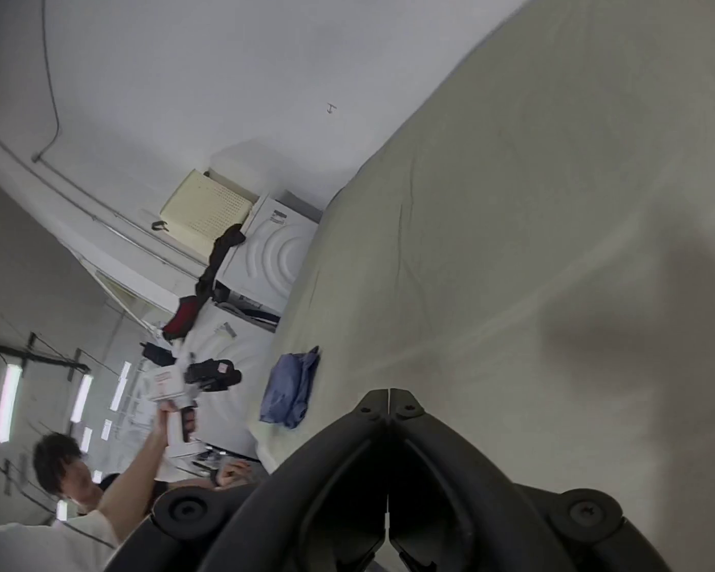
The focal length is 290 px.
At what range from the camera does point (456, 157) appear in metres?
0.43

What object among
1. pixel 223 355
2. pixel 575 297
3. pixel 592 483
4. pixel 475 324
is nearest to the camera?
pixel 592 483

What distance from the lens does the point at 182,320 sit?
3.688 ft

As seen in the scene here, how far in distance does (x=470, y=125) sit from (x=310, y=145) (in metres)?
1.01

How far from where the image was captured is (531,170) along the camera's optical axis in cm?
25.8

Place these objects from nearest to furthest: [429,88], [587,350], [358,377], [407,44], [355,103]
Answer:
[587,350] → [358,377] → [407,44] → [429,88] → [355,103]

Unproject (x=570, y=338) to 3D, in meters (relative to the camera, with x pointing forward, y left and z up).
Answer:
(0.163, -0.146, -0.039)

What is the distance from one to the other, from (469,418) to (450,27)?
105.1cm

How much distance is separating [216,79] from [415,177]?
3.811 ft

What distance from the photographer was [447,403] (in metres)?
0.24

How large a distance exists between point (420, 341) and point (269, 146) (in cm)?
137.3

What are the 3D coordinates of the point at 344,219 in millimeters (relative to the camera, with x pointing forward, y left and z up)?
(971, 47, 225)

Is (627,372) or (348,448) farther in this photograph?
(627,372)

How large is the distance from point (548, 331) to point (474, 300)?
9.3 cm

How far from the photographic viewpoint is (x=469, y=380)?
9.16 inches

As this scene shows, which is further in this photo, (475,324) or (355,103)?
(355,103)

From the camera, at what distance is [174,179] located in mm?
1763

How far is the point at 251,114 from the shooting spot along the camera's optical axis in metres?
1.18

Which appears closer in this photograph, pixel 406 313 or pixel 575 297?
pixel 575 297

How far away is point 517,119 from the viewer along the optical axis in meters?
0.31

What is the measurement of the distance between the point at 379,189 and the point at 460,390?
633mm

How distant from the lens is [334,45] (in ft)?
2.67

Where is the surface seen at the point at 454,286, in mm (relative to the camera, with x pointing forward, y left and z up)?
(304, -105, -1)
